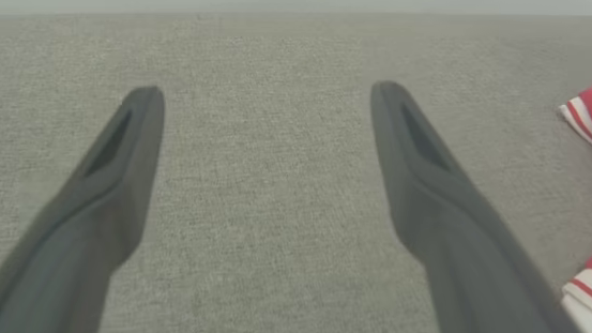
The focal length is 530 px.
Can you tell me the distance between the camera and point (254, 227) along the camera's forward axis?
0.248 m

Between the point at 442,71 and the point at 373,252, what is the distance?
18.0 centimetres

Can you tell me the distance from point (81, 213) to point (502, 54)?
0.396 m

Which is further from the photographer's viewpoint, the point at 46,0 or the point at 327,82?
the point at 46,0

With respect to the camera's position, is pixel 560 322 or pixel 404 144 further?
pixel 404 144

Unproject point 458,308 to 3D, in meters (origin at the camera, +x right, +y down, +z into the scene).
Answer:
(0.021, 0.018, 0.073)

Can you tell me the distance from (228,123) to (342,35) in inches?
5.96

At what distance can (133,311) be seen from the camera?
21.3 cm

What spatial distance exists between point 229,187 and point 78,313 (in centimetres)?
19.1

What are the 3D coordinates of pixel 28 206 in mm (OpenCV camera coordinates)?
(-120, 17, 240)

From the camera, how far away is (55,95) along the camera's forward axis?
29.9cm

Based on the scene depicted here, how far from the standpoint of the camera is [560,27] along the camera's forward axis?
47.6cm

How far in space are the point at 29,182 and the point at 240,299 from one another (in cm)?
11.4

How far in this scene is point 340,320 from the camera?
0.223m

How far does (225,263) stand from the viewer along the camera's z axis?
233 millimetres

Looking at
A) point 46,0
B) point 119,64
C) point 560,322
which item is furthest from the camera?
point 46,0

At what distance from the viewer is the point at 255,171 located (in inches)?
10.74

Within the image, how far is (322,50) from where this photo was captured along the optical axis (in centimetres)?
37.7

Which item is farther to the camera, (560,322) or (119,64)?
(119,64)

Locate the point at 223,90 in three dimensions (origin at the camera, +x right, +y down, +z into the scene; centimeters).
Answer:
(-4.5, -4.7, 32.1)

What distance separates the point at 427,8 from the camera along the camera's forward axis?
66.1 centimetres

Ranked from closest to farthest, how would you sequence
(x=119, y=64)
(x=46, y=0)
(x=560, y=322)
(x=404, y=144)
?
1. (x=560, y=322)
2. (x=404, y=144)
3. (x=119, y=64)
4. (x=46, y=0)

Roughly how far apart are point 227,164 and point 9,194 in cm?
10.1
